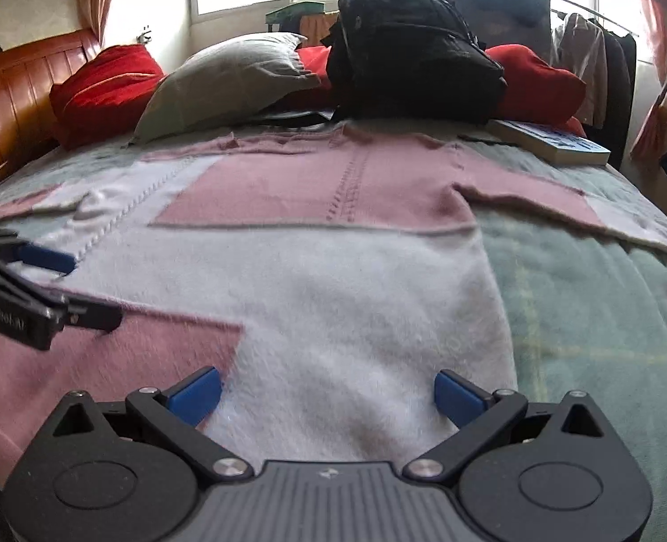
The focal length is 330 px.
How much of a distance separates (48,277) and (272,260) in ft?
0.700

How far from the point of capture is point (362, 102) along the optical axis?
57.3 centimetres

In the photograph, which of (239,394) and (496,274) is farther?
(496,274)

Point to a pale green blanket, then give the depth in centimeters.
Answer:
(586,327), 17.1 centimeters

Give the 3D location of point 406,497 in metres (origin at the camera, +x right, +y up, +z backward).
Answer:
(0.013, -0.038, -0.046)

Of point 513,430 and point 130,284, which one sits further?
point 130,284

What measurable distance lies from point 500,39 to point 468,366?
1849 mm

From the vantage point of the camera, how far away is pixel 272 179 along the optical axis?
0.329 meters

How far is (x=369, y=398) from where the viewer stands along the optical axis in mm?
139

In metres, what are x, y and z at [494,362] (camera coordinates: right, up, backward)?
(0.079, -0.043, -0.144)

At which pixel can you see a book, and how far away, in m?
(554, 142), 0.484 m

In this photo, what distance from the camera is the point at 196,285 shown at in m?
0.201

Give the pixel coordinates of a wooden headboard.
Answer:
(15,109)

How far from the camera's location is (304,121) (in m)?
0.553

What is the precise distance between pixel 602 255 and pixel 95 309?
0.399m

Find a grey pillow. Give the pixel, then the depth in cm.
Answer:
(225, 87), 61.1 cm

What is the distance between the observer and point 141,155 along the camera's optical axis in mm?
532

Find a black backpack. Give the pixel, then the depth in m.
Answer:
(412, 60), 0.482 m

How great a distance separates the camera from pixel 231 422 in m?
0.130

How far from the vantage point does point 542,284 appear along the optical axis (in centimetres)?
20.3

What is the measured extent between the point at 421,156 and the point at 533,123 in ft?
1.652
